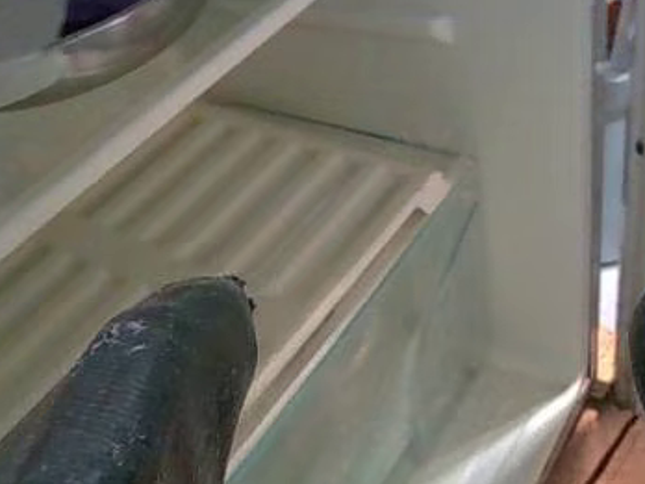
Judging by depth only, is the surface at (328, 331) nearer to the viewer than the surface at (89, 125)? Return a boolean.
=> false
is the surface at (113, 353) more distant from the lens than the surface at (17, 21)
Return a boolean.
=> false
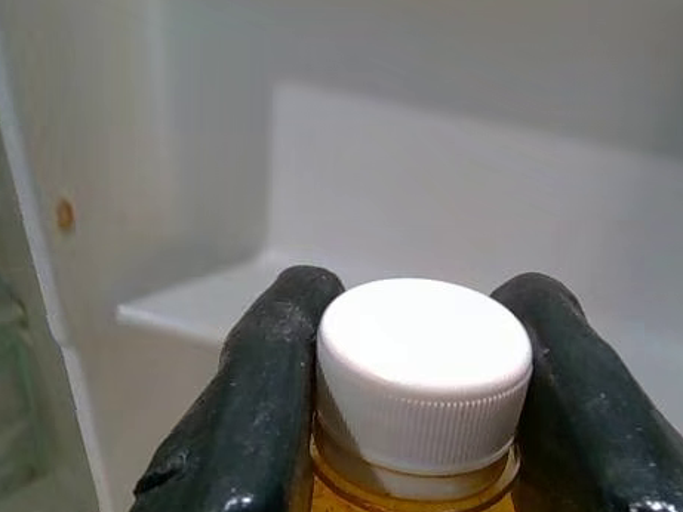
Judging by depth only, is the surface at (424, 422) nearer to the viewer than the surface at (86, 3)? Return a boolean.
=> true
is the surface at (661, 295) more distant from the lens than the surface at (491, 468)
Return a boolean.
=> true
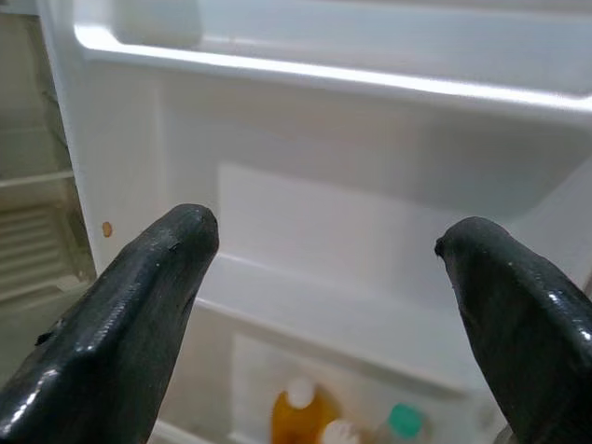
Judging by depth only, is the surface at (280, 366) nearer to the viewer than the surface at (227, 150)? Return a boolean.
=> false
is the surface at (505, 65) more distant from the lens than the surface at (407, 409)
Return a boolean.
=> false
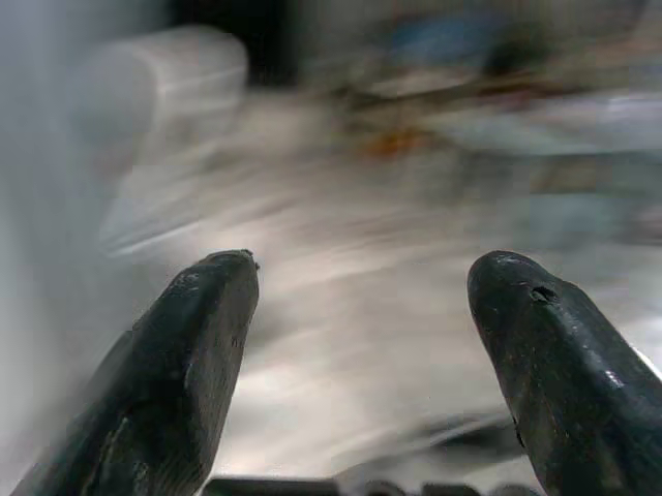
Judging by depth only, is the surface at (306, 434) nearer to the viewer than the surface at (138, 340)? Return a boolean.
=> false
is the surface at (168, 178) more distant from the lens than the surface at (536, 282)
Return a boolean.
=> true
